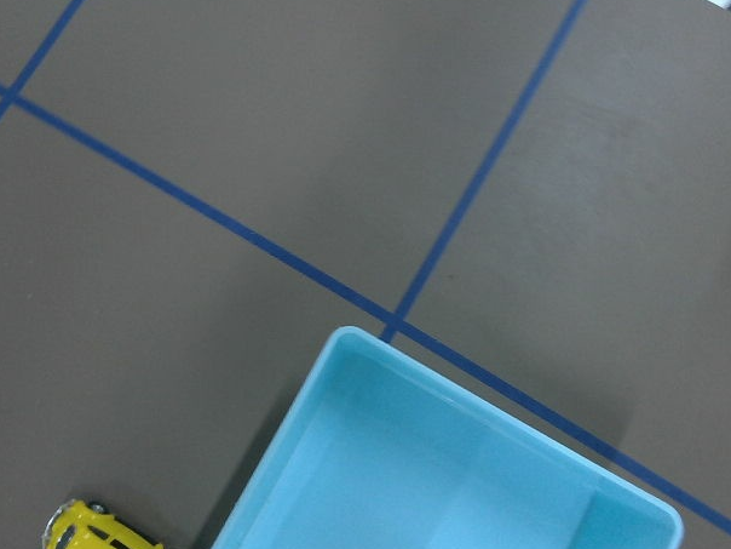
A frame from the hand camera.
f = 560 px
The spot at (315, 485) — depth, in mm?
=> 442
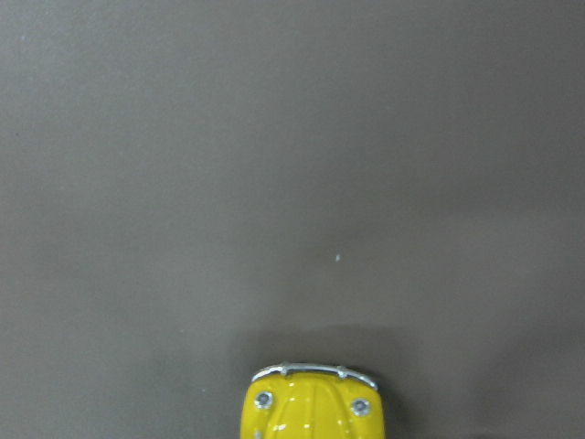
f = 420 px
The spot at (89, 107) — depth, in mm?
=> 150
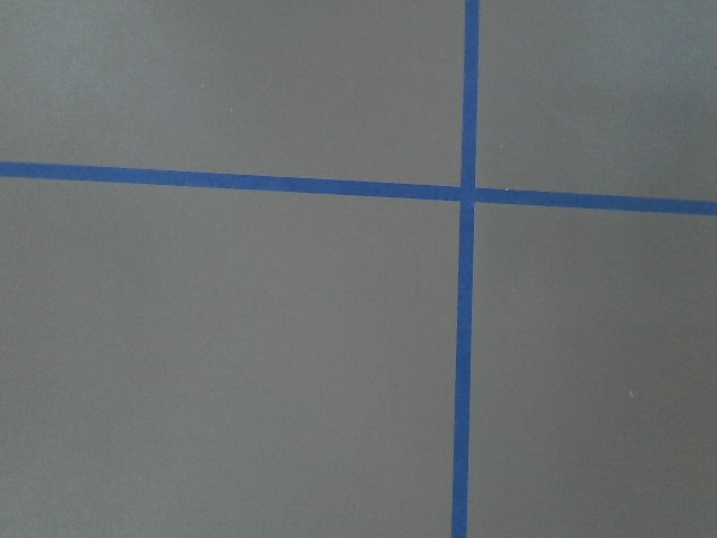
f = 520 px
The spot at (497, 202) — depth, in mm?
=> 349
